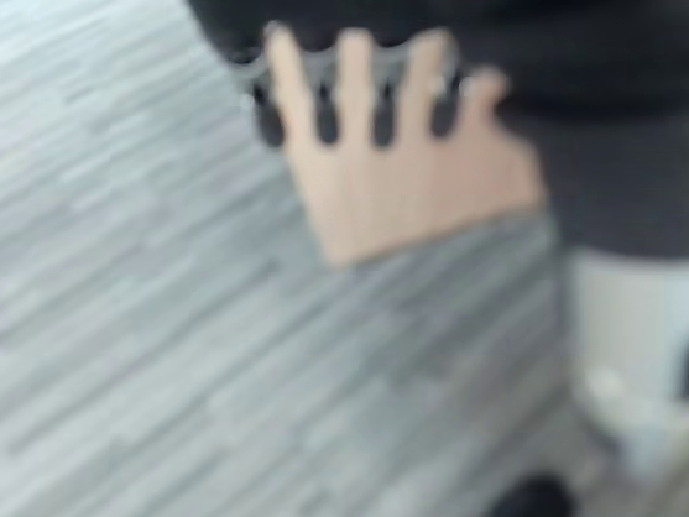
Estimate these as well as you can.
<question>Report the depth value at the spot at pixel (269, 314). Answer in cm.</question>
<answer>The distance between the lens and the spot at pixel (269, 314) is 56.7 cm.</answer>
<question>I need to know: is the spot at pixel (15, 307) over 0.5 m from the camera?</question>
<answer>Yes.</answer>
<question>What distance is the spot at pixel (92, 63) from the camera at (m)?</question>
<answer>The depth of the spot at pixel (92, 63) is 1.074 m.</answer>
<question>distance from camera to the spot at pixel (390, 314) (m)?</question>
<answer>The estimated depth of the spot at pixel (390, 314) from the camera is 0.529 m.</answer>
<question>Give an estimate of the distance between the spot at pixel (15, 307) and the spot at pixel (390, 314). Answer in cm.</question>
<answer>distance from the spot at pixel (15, 307) to the spot at pixel (390, 314) is roughly 62.3 cm</answer>
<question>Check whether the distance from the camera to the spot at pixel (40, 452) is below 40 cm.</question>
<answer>No.</answer>
